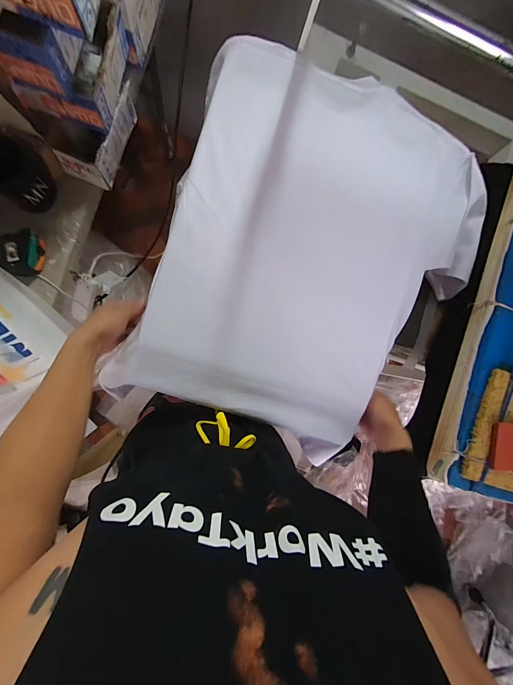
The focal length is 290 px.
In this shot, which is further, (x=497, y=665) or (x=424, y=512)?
(x=497, y=665)

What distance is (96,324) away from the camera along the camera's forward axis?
0.45 m

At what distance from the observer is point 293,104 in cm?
49.2

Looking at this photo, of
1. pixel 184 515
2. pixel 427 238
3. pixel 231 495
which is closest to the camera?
pixel 184 515

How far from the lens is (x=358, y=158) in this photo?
0.50 meters

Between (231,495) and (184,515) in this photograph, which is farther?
(231,495)

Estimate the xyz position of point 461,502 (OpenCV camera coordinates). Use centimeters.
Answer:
(110.6, 87.1, 164.2)

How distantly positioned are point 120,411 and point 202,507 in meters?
1.24

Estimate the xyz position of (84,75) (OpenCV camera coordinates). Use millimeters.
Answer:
(-274, -421, 460)

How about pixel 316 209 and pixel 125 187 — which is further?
pixel 125 187

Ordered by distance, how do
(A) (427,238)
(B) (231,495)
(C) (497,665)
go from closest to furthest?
1. (B) (231,495)
2. (A) (427,238)
3. (C) (497,665)

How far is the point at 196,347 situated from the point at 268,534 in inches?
11.80

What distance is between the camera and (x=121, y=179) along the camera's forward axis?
127.9cm

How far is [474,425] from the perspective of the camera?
0.50 metres

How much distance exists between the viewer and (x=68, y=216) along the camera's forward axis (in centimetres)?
55.1

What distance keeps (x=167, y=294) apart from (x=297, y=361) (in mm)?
243

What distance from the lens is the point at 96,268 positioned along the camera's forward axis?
2.924 ft

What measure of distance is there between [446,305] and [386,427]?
0.996 ft

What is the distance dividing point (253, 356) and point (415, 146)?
0.46 m

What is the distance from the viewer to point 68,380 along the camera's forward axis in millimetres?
390

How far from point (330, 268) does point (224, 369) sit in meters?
0.25

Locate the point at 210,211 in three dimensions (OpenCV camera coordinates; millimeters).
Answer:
(-75, -206, 465)

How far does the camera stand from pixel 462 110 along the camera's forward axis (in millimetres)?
693
